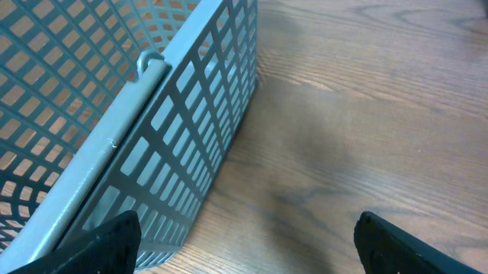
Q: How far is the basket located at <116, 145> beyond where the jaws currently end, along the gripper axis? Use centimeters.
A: 3.3 cm
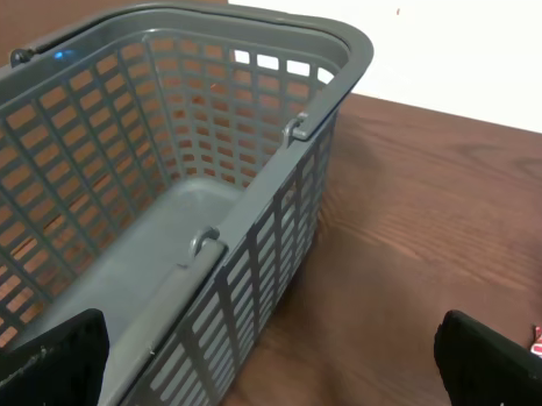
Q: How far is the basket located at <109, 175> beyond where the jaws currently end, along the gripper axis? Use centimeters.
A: 34.3 cm
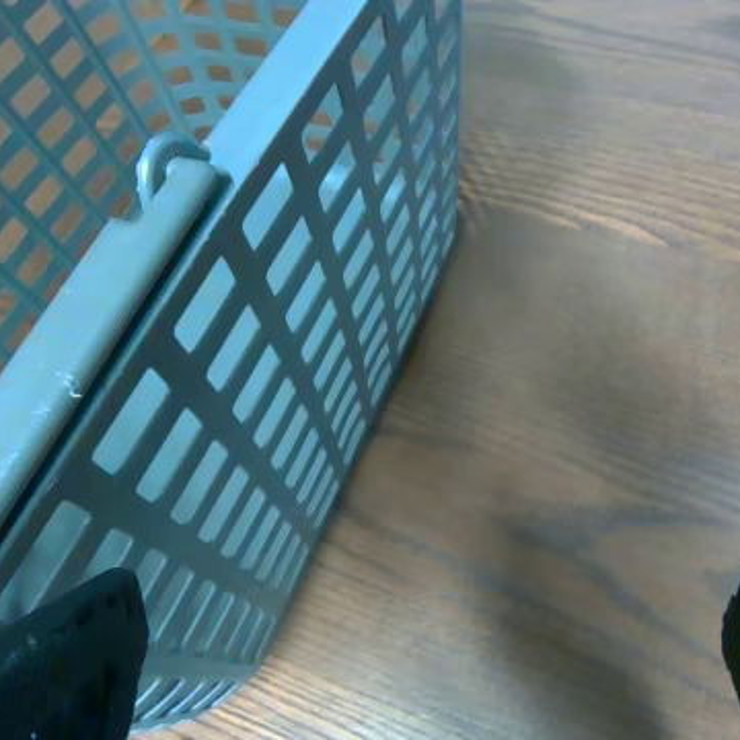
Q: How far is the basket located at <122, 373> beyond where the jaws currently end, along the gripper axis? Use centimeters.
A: 4.2 cm
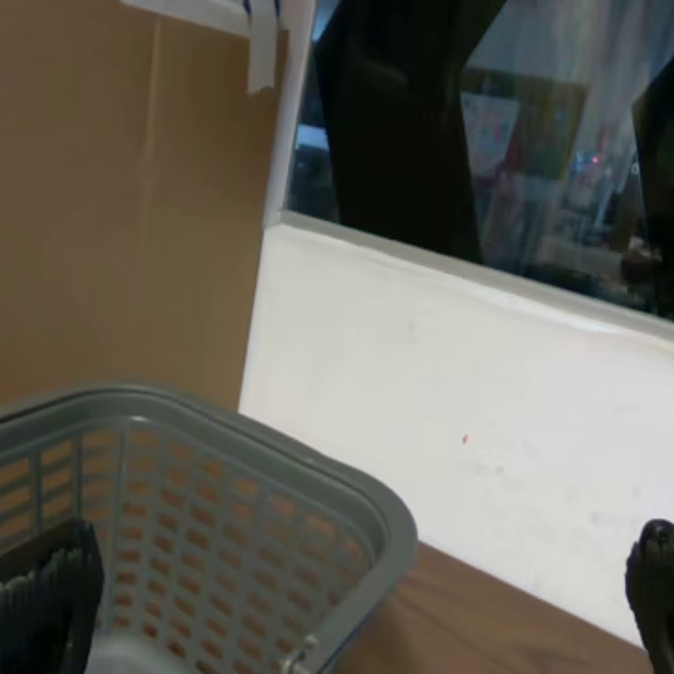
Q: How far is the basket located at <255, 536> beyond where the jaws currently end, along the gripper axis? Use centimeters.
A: 28.6 cm
